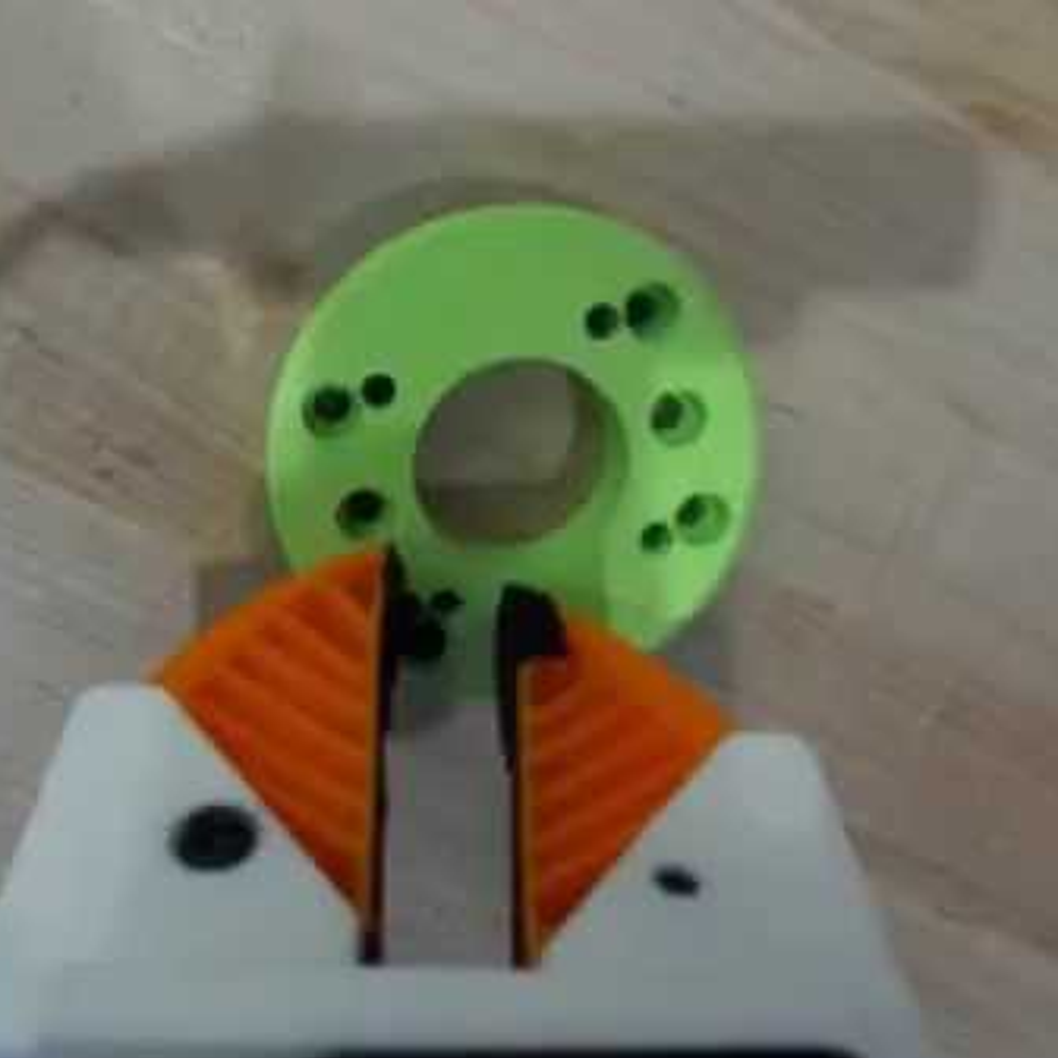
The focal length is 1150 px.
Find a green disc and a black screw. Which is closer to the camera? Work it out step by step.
Green disc: pixel (511, 281), depth: about 18.9 cm
Black screw: pixel (215, 836), depth: about 14.1 cm
Depths: 14.1 < 18.9
Answer: black screw
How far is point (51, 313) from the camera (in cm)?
20.6
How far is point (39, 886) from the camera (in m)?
0.13
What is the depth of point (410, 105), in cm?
20.4
